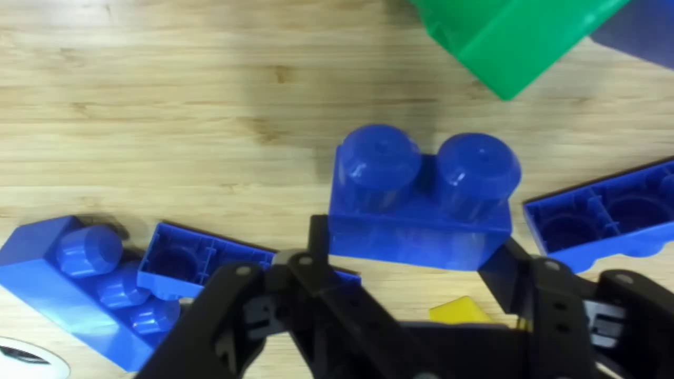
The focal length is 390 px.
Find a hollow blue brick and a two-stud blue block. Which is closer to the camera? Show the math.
Hollow blue brick: pixel (606, 215), depth ≈ 18.8 cm
Two-stud blue block: pixel (422, 206), depth ≈ 13.3 cm
Comparison: 13.3 < 18.8
Answer: two-stud blue block
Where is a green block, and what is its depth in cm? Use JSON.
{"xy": [527, 48], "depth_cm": 8.8}
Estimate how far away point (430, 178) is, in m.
0.138
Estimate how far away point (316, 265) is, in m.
0.120
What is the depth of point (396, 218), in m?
0.130
